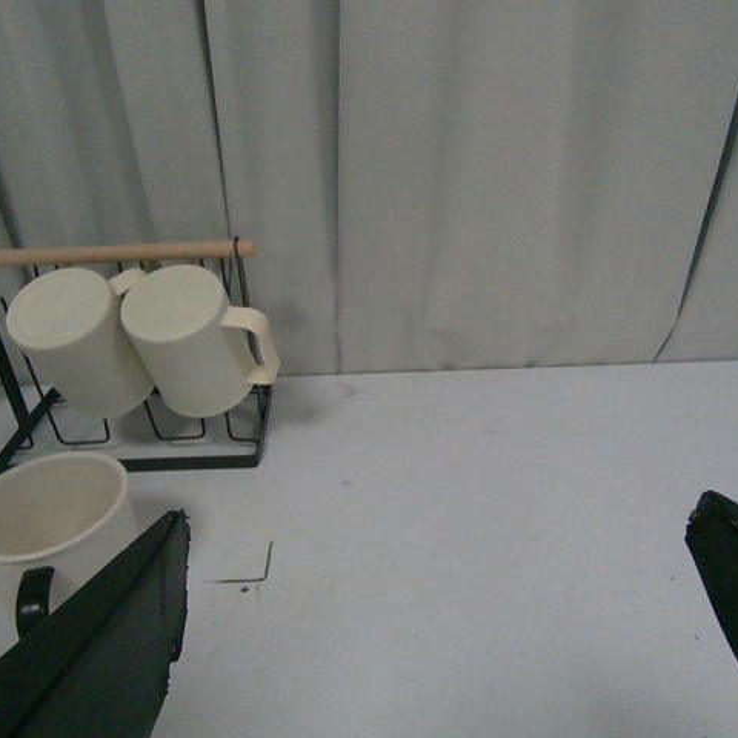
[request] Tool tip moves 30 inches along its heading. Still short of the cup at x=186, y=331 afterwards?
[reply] no
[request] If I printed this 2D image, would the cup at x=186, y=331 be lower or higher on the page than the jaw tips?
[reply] higher
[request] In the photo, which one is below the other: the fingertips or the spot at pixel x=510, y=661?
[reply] the spot at pixel x=510, y=661
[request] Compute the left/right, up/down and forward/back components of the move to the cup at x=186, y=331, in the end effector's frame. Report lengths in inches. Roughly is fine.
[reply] 5 inches to the left, then 4 inches down, then 12 inches forward
